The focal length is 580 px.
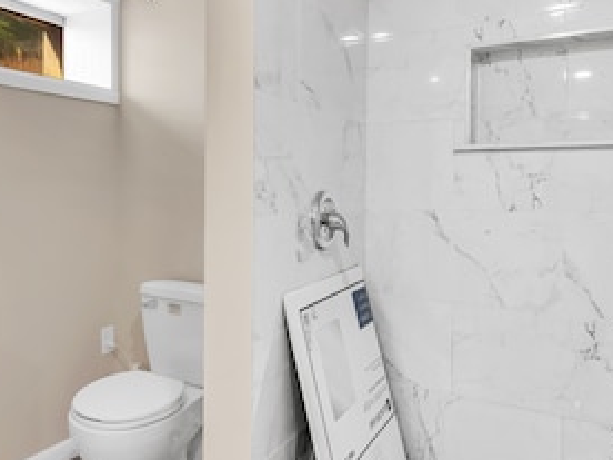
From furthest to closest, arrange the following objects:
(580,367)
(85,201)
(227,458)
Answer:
1. (85,201)
2. (580,367)
3. (227,458)

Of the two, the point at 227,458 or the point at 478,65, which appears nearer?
the point at 227,458

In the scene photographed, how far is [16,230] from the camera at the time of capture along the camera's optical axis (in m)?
2.22

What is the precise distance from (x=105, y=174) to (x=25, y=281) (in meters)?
0.65

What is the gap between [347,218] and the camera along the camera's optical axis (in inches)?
85.0

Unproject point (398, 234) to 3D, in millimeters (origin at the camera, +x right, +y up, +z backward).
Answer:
(309, -11, -2278)

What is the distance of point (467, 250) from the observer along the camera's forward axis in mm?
2197

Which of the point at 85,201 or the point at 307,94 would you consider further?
the point at 85,201

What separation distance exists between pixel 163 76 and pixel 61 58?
0.54m

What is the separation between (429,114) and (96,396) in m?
1.56

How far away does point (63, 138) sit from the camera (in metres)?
2.41

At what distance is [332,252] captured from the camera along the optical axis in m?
2.05

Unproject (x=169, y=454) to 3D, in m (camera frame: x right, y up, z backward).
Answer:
(-0.50, -0.80, -2.08)

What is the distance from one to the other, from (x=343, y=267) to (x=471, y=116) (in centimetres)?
69

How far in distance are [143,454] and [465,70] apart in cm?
171

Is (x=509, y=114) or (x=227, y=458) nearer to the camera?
(x=227, y=458)

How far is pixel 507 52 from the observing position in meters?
2.16

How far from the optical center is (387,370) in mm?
2320

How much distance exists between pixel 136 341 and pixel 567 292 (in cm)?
184

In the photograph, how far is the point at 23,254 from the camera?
7.39 feet

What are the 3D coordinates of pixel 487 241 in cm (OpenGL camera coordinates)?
(58, -3, -217)

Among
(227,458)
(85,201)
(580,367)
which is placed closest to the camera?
(227,458)

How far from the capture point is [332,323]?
1932mm
